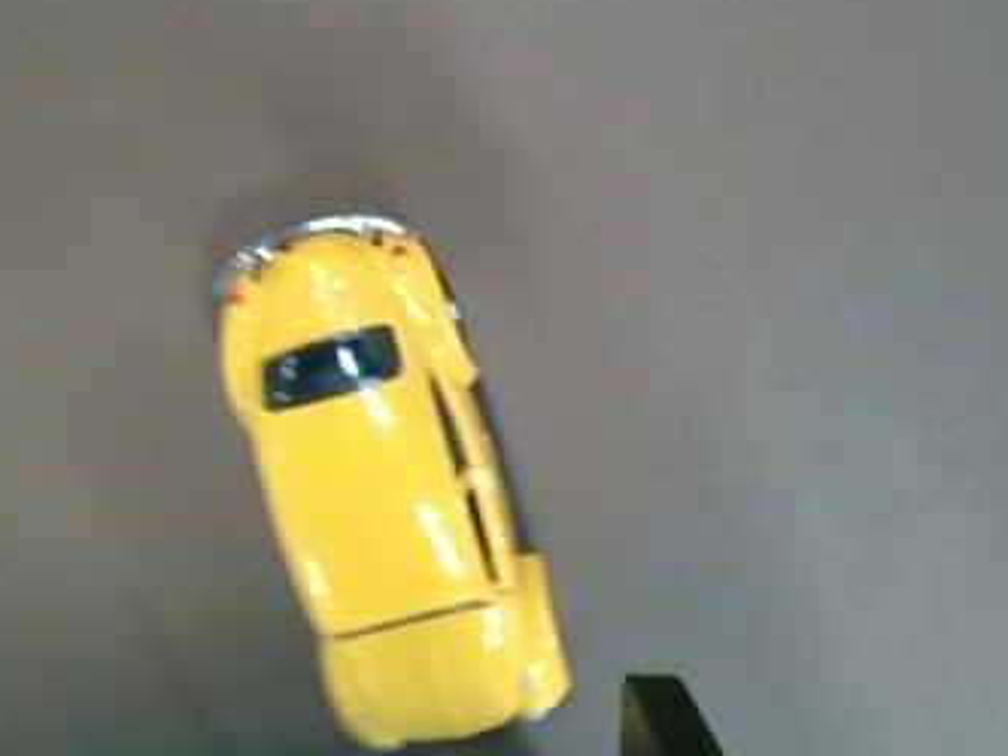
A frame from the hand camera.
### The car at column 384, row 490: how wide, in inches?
1.7

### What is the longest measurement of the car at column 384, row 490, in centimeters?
10.1

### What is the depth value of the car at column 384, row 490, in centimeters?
21.0

